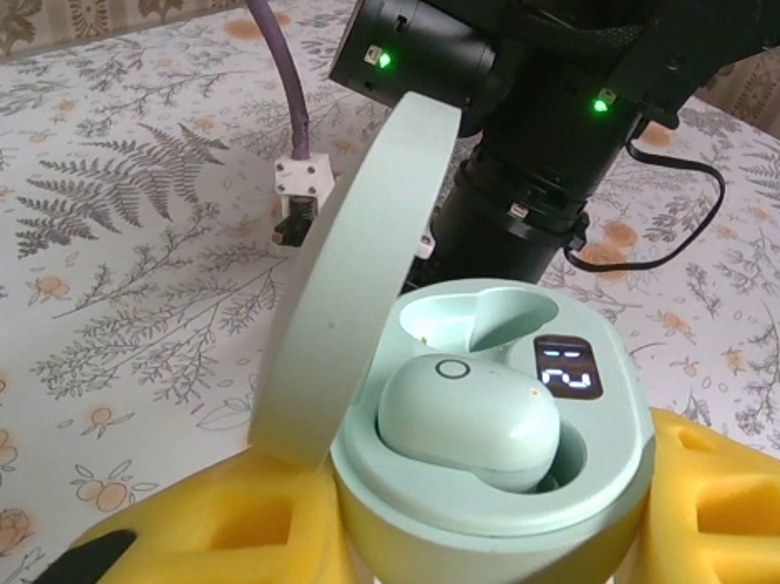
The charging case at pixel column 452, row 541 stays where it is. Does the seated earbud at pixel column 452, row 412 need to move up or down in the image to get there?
down

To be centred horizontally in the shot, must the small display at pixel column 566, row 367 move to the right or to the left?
left

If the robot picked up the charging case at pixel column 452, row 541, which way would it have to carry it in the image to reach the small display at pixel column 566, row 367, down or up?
up

